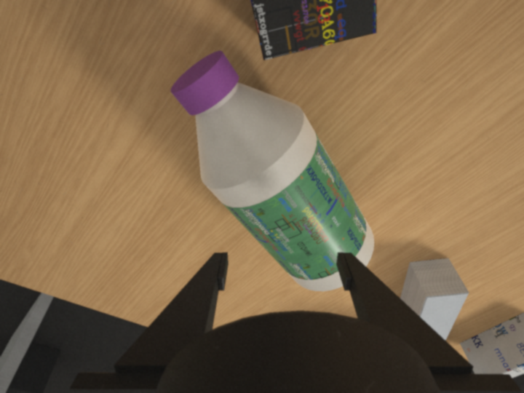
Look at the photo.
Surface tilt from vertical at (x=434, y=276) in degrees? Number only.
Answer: 0
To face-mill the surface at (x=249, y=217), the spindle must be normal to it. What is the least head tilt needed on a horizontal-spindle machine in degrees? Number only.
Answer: 61
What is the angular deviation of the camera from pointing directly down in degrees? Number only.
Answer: 40
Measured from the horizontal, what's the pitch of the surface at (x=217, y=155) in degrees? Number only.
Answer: 40
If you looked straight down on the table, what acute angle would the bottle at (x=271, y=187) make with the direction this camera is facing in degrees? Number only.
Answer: 29
